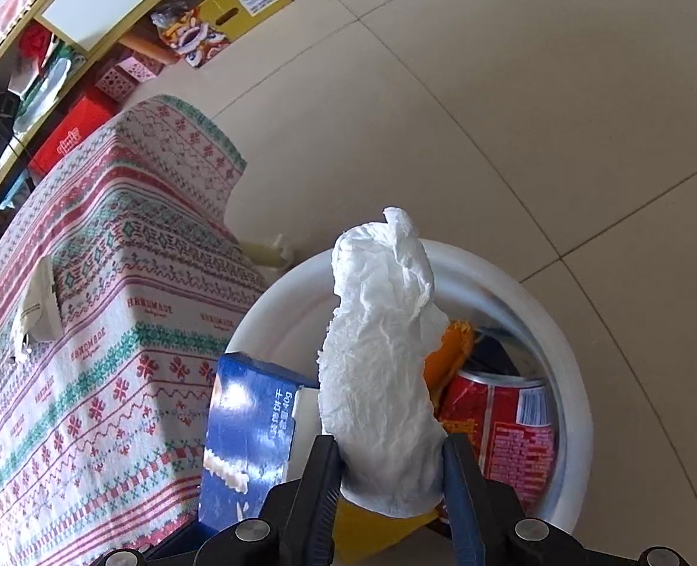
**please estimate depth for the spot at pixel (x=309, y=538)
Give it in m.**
0.063m.

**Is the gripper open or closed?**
Closed on a crumpled white item

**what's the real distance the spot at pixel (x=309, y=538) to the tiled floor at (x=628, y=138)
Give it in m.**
0.603m.

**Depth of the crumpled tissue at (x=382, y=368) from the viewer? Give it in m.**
0.102m.

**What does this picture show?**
A gripper holds a crumpled white tissue over a round white bin containing rubbish, beside a patterned cloth on a tiled floor.

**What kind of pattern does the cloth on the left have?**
It has colourful bands of stripes, zigzags and small flower-like motifs.

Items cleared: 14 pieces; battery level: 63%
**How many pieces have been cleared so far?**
14 pieces have been cleared.

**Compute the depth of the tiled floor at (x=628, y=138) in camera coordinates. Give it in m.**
0.474m.

